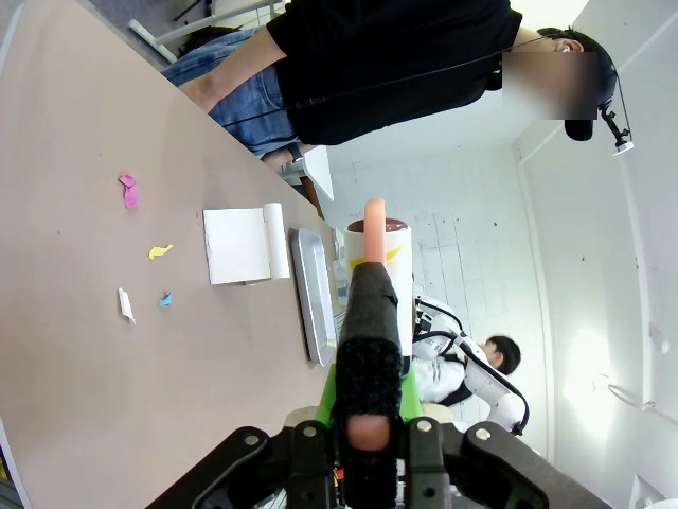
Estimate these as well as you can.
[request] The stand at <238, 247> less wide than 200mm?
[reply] Yes.
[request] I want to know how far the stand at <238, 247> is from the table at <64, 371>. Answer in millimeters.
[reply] About 313mm.
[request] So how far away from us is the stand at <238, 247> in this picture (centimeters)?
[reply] About 51.5cm.
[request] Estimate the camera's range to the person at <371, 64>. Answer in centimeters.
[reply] About 67.4cm.
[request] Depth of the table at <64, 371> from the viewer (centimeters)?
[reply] About 22.6cm.
